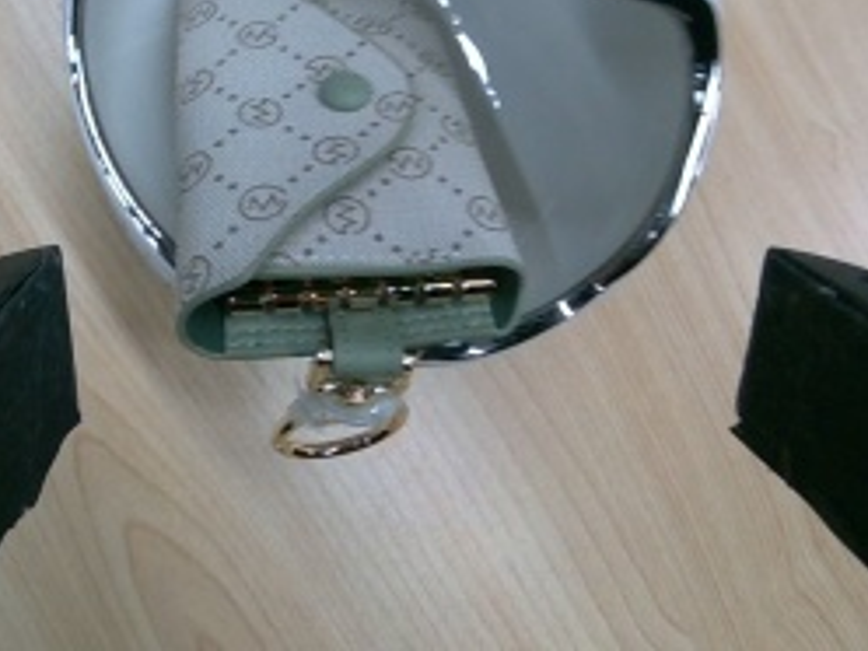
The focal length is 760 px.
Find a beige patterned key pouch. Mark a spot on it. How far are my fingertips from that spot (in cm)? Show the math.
Where the fingertips would meet: pixel (401, 274), depth ≈ 11.2 cm
Beige patterned key pouch: pixel (344, 239), depth ≈ 13.5 cm
Ahead = object depth - fingertip depth = 13.5 - 11.2 = 2.3 cm
Right of the fingertips ≈ -0.8 cm
Down from the fingertips ≈ -0.5 cm
Distance = sqrt(ahead^2 + right^2 + down^2) = sqrt(2.3^2 + (-0.8)^2 + (-0.5)^2) = 2.5 cm
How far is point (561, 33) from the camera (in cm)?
17.7
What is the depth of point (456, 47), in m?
0.197
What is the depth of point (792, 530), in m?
0.275
